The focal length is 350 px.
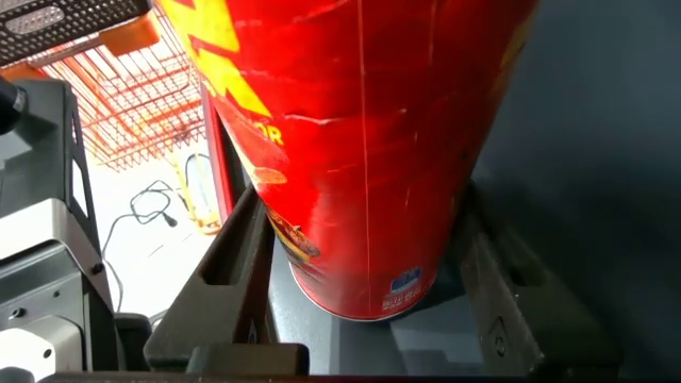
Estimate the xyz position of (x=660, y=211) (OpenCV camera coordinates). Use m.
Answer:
(0.150, 0.011, 0.163)

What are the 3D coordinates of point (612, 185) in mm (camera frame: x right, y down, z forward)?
(135, -1, 173)

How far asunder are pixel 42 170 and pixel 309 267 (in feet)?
1.344

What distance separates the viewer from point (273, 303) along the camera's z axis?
0.551 ft

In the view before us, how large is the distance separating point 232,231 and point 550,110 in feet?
0.628

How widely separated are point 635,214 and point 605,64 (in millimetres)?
104

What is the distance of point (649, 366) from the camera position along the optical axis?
0.443 feet

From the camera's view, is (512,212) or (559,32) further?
(559,32)

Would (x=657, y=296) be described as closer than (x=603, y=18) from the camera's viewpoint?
Yes

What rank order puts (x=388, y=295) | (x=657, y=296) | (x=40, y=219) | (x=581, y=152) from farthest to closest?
(x=40, y=219) > (x=581, y=152) > (x=657, y=296) > (x=388, y=295)

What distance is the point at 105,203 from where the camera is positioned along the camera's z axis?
1.131m

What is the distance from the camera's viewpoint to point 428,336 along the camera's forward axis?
149 mm

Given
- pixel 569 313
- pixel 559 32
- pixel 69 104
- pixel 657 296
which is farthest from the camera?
pixel 69 104

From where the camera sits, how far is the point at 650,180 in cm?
17.1

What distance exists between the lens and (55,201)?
35.2cm

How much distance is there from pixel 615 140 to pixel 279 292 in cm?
19.2

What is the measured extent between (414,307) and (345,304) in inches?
1.78

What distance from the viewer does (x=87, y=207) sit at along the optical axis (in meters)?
0.390

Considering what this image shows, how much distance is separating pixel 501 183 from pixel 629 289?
0.069m

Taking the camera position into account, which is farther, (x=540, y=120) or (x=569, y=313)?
(x=540, y=120)

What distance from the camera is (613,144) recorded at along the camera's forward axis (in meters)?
0.184

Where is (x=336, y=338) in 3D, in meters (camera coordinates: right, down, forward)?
(-0.001, 0.066, 0.155)

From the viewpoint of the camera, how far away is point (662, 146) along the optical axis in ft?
0.589
